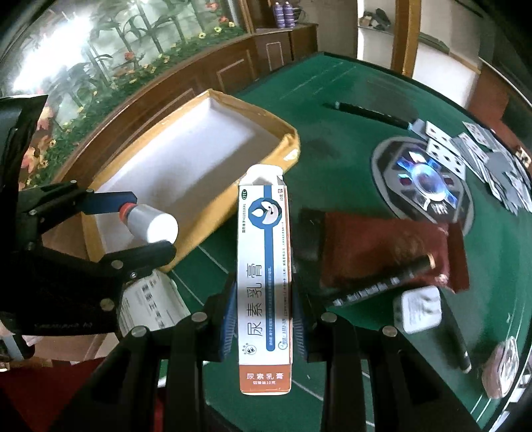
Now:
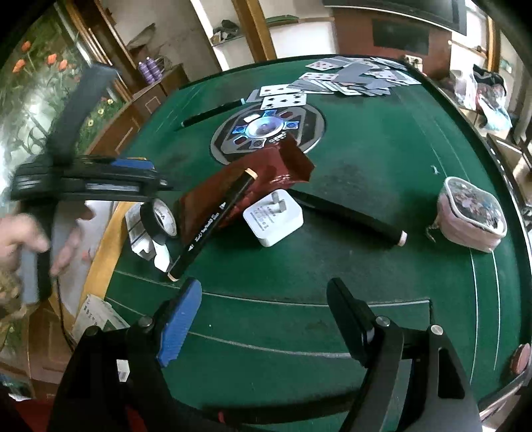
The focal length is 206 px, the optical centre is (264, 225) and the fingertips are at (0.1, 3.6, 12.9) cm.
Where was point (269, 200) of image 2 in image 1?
[426, 295]
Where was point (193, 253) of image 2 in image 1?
[334, 305]
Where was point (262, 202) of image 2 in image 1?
[420, 293]
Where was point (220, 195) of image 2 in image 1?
[390, 257]
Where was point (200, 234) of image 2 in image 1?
[356, 294]
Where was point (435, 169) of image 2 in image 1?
[508, 317]
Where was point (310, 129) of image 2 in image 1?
[463, 217]
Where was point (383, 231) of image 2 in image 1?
[462, 356]
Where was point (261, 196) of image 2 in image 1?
[421, 284]
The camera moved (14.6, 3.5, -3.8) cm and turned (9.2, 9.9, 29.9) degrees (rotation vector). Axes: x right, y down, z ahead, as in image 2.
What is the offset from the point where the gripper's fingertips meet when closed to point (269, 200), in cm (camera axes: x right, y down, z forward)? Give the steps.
In image 1: (426, 295)
Lens distortion: too large to triangulate
Depth by eye ≈ 20.3 cm
Right of the camera = (x − centre x) × depth / focal length = (269 − 264) × 20.3 / 206 = 0.5 cm
Down from the camera = (y − centre y) × depth / focal length = (200 − 225) × 20.3 / 206 = -2.5 cm
From the fingertips = (right, down, depth) − fingertips = (0.5, -2.5, 20.3) − (0.1, 3.6, 12.9) = (0.4, -6.1, 7.4) cm
Between the fingers? no
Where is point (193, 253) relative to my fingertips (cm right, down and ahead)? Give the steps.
In image 1: (334, 305)
Lens distortion: too large to triangulate
Depth by eye ≈ 20.5 cm
Right of the camera ≈ -7.4 cm
Down from the camera ≈ 3.0 cm
From the fingertips = (right, down, depth) − fingertips = (-7.4, 3.0, 20.5) − (0.1, 3.6, 12.9) = (-7.5, -0.6, 7.6) cm
Between the fingers? no
